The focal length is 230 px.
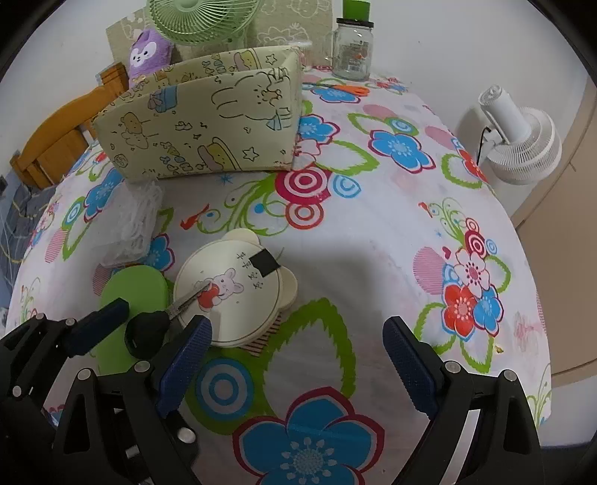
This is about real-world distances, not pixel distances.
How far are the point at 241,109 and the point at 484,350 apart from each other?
25.3cm

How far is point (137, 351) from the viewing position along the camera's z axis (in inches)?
4.36

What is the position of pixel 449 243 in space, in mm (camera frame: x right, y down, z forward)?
(126, -10, 160)

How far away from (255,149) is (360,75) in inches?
13.87

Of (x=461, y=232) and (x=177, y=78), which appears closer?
(x=461, y=232)

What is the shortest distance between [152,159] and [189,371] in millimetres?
197

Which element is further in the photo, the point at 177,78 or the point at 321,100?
the point at 321,100

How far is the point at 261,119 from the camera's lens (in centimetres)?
15.1

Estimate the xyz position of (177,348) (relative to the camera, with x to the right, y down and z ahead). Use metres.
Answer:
(-0.049, 0.038, 0.080)

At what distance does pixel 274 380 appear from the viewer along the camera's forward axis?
11.8 centimetres

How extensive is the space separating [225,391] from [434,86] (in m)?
0.778

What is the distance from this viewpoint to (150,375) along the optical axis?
0.207 feet

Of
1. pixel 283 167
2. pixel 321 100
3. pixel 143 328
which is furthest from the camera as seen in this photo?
pixel 321 100

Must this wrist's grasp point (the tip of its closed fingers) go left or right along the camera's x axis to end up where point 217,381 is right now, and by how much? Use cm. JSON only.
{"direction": "left", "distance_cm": 4.9}

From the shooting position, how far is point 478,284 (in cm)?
14.1

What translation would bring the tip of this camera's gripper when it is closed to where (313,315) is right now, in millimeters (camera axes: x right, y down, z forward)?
(9, 0, 8)

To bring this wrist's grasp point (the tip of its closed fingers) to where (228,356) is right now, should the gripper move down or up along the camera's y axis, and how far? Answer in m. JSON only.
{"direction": "down", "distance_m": 0.024}

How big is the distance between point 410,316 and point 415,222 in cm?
8.1

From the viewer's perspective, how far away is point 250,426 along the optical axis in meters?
0.104

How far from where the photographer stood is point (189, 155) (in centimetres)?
17.8

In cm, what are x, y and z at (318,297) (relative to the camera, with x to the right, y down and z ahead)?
(1.4, 2.6, 14.3)

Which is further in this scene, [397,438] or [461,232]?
[461,232]

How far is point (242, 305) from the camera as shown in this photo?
0.132m

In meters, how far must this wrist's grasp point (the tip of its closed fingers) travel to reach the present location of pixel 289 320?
0.009

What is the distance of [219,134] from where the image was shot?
161 millimetres

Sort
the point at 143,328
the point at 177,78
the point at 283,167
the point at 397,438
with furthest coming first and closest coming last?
the point at 177,78
the point at 283,167
the point at 143,328
the point at 397,438

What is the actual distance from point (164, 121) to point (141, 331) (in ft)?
0.526
